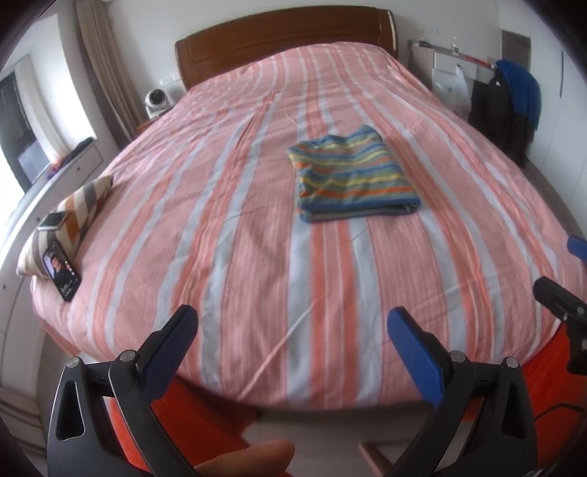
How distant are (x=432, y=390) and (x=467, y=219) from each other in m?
0.34

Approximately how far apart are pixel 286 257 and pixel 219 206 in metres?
0.17

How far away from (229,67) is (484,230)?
6.515ft

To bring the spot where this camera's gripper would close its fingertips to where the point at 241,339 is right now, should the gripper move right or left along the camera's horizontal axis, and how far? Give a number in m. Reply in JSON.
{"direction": "left", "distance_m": 0.054}

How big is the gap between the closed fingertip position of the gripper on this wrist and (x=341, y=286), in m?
0.14

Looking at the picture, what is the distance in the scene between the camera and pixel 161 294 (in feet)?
0.92

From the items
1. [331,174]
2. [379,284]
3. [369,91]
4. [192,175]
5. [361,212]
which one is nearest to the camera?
[379,284]

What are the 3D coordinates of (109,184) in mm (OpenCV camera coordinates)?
(-572, -184, 530)

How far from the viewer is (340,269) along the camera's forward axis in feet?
0.88

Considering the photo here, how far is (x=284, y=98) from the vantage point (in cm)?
79.3

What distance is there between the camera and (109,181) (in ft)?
1.75

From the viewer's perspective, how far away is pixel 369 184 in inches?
12.78

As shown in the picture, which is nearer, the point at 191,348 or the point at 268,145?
the point at 191,348

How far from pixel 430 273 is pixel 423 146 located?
0.35 metres

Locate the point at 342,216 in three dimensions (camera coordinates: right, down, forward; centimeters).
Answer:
(7.4, -3.7, 31.2)

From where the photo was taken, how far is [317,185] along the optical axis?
0.33m

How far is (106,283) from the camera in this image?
0.30m

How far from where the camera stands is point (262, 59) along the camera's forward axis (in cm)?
128.2

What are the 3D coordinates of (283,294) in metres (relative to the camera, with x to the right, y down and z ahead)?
(-0.008, 0.060, 0.261)

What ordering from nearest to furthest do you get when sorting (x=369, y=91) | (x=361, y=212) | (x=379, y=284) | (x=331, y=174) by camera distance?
(x=379, y=284)
(x=361, y=212)
(x=331, y=174)
(x=369, y=91)

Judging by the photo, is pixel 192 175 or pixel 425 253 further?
pixel 192 175

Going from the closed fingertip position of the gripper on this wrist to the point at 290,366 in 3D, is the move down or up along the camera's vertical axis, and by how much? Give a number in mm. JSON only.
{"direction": "down", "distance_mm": 98}

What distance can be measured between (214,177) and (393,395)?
0.49 meters

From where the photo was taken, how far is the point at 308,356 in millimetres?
221

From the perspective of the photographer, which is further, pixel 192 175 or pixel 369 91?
pixel 369 91

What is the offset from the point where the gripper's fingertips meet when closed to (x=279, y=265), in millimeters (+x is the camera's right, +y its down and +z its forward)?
(-14, -6, 154)

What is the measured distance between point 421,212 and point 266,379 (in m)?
0.31
